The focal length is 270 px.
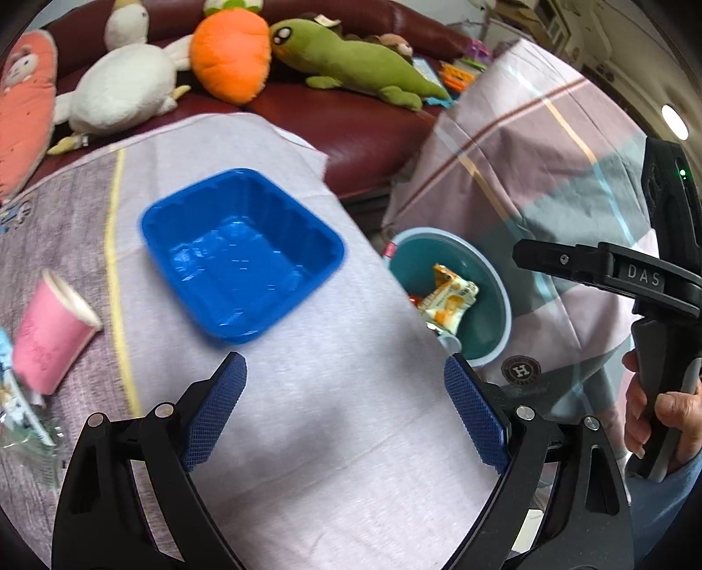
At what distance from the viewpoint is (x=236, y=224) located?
0.250m

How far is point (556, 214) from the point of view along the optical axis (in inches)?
12.32

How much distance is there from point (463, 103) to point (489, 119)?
79 mm

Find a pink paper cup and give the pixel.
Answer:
(48,333)

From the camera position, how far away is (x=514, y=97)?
298 mm

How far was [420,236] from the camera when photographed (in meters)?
0.420

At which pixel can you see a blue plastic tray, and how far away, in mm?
[241, 254], 234 mm

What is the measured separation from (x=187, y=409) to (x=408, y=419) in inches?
7.03

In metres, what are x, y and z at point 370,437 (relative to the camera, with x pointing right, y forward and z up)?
(0.021, 0.182, -0.116)

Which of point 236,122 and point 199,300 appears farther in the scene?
point 236,122

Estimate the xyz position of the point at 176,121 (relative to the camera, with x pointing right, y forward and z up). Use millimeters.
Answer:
(-355, 412, 349)

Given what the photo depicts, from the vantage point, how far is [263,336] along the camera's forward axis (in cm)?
20.4

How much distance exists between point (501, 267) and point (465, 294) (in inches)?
3.23

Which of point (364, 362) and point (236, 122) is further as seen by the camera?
point (236, 122)

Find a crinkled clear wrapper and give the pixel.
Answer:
(21, 420)

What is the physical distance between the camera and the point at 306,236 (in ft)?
0.729

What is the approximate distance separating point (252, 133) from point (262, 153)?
5.7 cm

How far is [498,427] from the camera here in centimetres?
6.3

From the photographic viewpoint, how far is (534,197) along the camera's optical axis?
33.0 centimetres

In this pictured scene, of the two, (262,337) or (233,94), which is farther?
(233,94)
